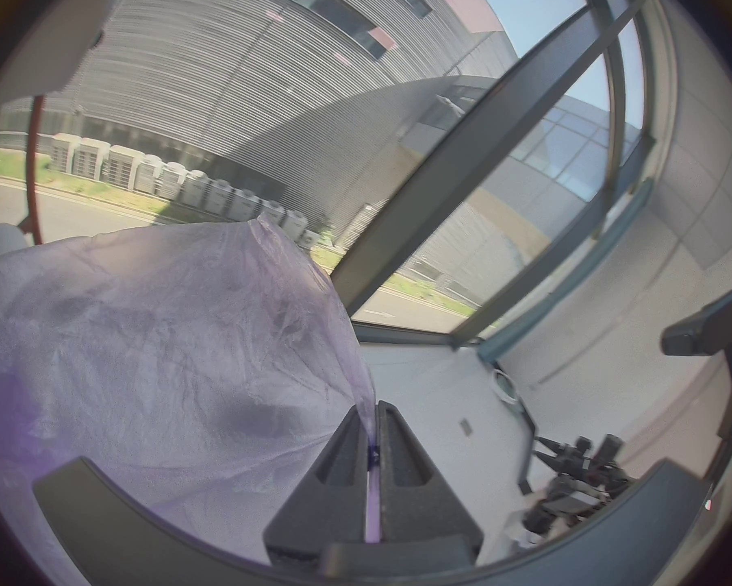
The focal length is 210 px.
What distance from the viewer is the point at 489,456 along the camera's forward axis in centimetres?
102.2

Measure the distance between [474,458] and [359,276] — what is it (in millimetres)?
1233

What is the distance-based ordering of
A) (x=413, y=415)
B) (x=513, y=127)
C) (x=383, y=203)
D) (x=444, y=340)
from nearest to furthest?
1. (x=513, y=127)
2. (x=383, y=203)
3. (x=413, y=415)
4. (x=444, y=340)

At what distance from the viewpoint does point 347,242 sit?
680mm

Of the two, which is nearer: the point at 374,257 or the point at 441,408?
the point at 374,257

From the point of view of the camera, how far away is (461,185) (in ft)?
1.563

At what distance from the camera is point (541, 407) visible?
5.772 ft

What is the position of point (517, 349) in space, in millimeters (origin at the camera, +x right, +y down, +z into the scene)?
(1781, 661, 2102)

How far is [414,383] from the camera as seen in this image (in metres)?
1.107

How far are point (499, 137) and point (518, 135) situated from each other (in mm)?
62

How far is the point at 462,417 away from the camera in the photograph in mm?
1152

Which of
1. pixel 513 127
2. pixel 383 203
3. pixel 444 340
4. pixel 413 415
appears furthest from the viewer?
pixel 444 340

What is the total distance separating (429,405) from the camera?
1.052 m

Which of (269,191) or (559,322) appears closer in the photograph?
(269,191)

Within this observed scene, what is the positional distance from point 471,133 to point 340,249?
1.730ft

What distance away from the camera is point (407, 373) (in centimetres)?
113.9

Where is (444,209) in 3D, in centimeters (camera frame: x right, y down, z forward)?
(21.0, -22.3, 52.4)

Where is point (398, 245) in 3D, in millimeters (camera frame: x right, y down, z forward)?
(91, -132, 575)

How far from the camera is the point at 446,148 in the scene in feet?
1.685

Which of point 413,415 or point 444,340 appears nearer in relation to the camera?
point 413,415

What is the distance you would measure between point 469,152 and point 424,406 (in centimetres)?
112.4

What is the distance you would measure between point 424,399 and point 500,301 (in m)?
1.058

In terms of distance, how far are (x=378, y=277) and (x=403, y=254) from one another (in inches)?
3.84
